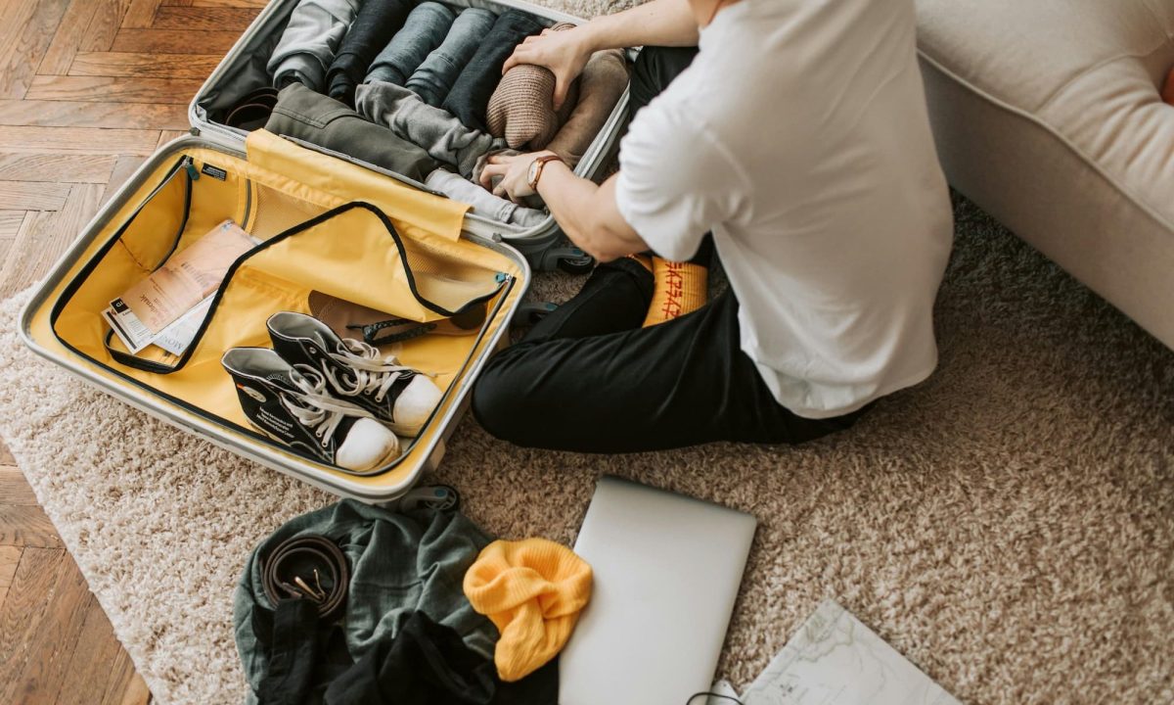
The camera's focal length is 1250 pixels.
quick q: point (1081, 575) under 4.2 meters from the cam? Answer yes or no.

yes

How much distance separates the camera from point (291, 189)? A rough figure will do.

The camera sees point (291, 189) at a depth of 1.9 meters.

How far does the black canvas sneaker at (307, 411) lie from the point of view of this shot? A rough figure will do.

The black canvas sneaker at (307, 411) lies at roughly 1.7 meters from the camera.

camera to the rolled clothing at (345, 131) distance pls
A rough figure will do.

The depth at the rolled clothing at (345, 131) is 1.9 meters.

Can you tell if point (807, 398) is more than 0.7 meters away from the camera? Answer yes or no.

yes

